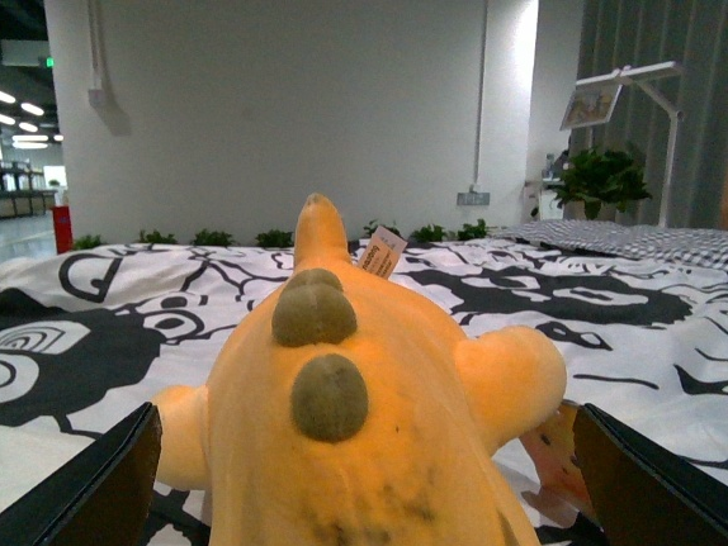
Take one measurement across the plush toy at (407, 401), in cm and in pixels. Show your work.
Physical span ≈ 16.9 cm
Edges: (154, 401), (559, 401)
Span in the image = 559 − 154 = 405 px
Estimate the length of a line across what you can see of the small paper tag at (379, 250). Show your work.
Physical span ≈ 2.1 cm
Edges: (367, 244), (397, 260)
Span in the image = √((397 − 367)² + (260 − 244)²) = 34 px
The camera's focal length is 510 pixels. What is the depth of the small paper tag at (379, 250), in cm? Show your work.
Depth = focal length × physical span / span in the image = 510 × 2.1 / 34 = 31.5 cm
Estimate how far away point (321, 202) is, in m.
0.29
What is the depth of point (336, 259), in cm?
26.6
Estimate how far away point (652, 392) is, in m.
0.39
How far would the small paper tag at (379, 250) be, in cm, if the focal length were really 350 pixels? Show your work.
Depth = focal length × physical span / span in the image = 350 × 2.1 / 34 = 21.6 cm
